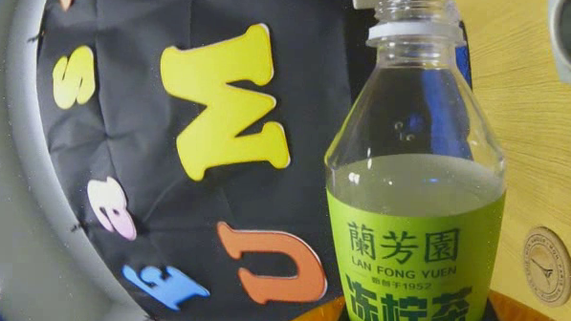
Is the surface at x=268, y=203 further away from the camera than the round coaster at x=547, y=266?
yes
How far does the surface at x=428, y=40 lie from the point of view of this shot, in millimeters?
79mm
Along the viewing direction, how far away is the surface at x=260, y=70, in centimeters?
68.4cm
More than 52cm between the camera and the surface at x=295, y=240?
yes
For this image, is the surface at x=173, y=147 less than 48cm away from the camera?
no
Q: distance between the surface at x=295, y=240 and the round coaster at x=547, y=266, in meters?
0.639m
